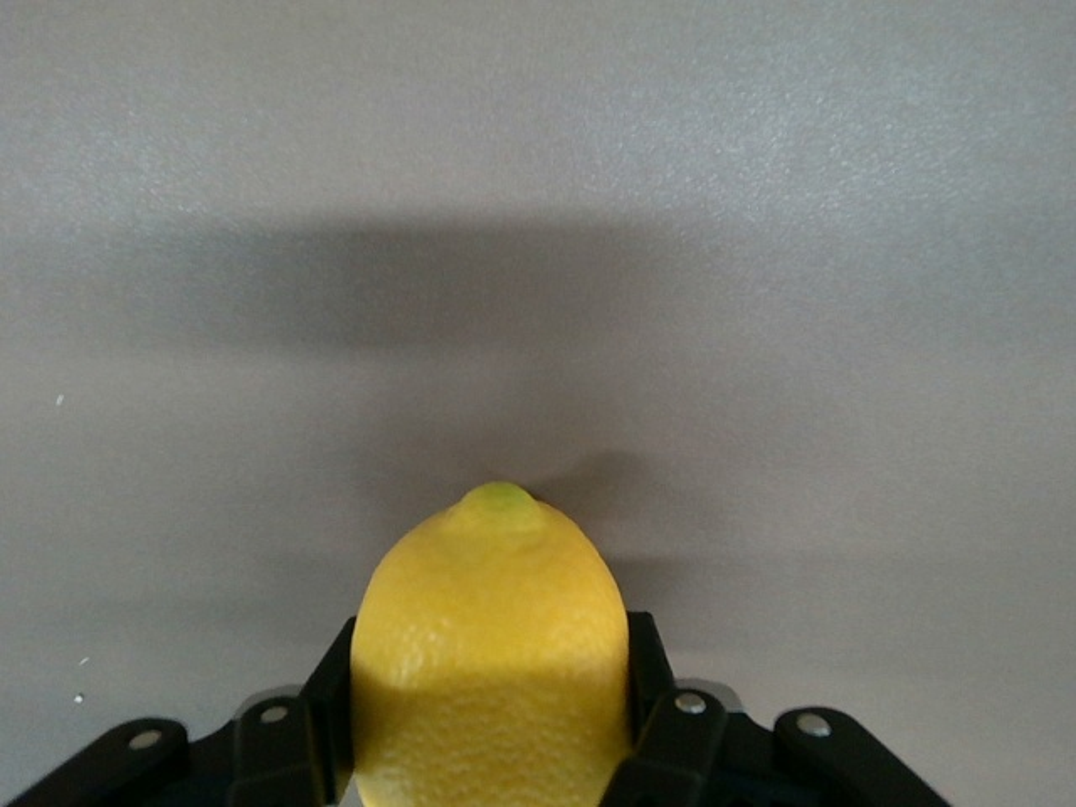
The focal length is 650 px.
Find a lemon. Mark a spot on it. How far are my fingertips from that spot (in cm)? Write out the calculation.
Where the fingertips would meet: pixel (499, 643), depth ≈ 16.4 cm
Lemon: pixel (491, 638), depth ≈ 12.4 cm
Forward = object depth - fingertip depth = 12.4 - 16.4 = -4.0 cm
Right of the fingertips ≈ 0.1 cm
Down from the fingertips ≈ -1.6 cm
Distance = √(forward² + right² + down²) = √((-4.0)² + 0.1² + (-1.6)²) = 4.3 cm
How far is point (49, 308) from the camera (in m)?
0.17
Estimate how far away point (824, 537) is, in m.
0.17
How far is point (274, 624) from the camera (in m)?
0.19
